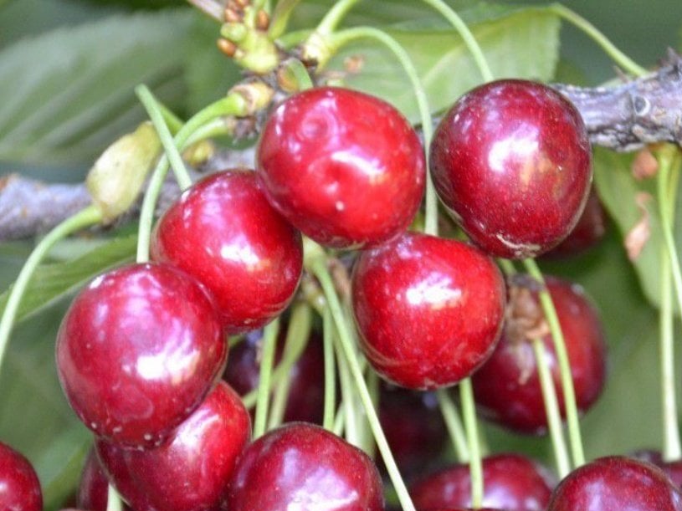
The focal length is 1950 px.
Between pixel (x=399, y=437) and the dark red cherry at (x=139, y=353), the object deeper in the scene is pixel (x=399, y=437).
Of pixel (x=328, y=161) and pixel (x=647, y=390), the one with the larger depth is pixel (x=647, y=390).
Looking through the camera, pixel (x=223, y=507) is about 0.267m away.
